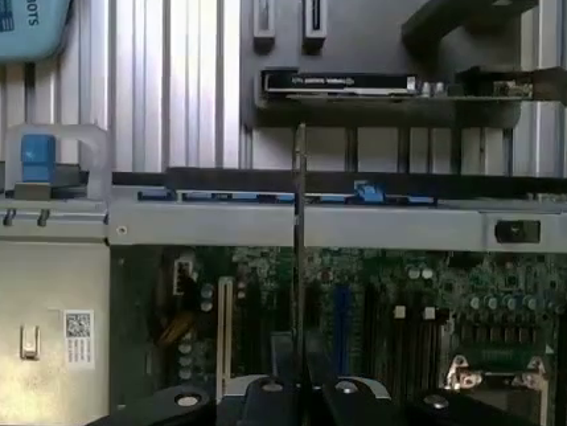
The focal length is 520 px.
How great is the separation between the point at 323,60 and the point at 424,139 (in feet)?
0.320

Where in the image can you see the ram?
[298, 249]

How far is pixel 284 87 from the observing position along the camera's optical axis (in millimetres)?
307

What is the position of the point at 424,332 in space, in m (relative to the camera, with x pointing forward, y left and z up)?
(0.380, -0.100, -0.085)

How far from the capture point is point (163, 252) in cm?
35.4

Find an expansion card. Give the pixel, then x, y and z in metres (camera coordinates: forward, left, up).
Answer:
(366, 85), at (0.308, -0.049, 0.076)

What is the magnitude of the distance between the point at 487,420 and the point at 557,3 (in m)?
0.395

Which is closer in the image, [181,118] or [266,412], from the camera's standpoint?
[266,412]

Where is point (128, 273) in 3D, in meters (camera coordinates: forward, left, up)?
(0.254, 0.076, -0.029)

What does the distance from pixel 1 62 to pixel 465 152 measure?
342 mm

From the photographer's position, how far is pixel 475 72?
35.6 cm

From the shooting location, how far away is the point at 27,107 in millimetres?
369

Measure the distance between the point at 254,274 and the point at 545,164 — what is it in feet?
0.775

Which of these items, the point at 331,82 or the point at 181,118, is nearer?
the point at 331,82

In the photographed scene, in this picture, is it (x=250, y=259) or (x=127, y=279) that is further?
(x=250, y=259)

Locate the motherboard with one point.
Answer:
(446,303)

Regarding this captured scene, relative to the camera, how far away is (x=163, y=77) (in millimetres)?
374

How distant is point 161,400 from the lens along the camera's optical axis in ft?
0.330

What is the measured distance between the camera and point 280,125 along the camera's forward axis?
15.08 inches

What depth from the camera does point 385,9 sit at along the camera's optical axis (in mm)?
376
